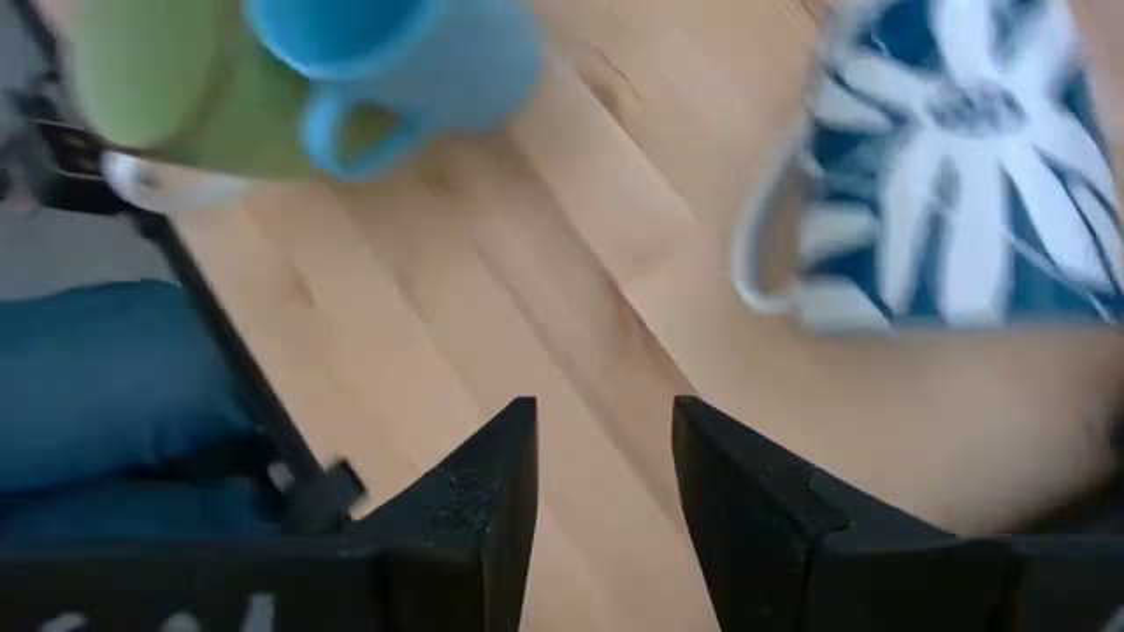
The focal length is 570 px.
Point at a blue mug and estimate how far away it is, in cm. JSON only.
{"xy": [945, 150], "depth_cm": 15.0}
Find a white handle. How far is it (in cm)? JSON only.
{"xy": [130, 174], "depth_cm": 34.0}
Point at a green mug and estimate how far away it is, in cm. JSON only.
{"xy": [188, 99], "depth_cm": 20.8}
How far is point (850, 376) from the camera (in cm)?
22.8
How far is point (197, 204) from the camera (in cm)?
35.3
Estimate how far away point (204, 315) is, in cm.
35.2
